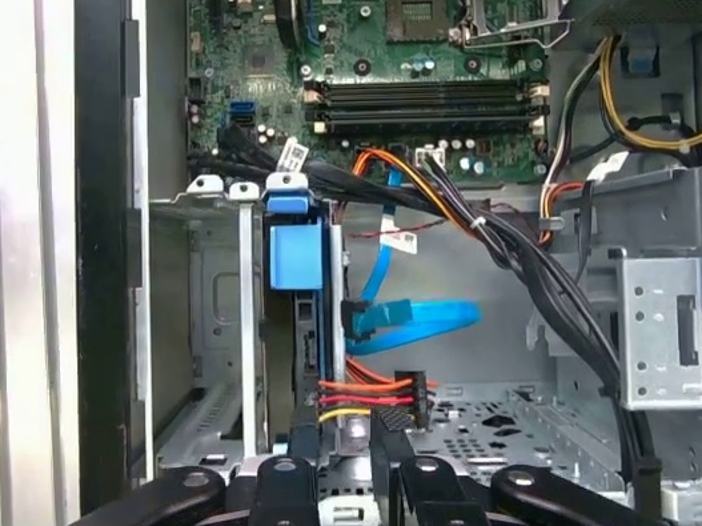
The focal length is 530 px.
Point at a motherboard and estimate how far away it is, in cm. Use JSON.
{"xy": [329, 8], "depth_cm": 37.1}
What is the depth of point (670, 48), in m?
0.38
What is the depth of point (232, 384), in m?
0.37
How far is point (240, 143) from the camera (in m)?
0.31
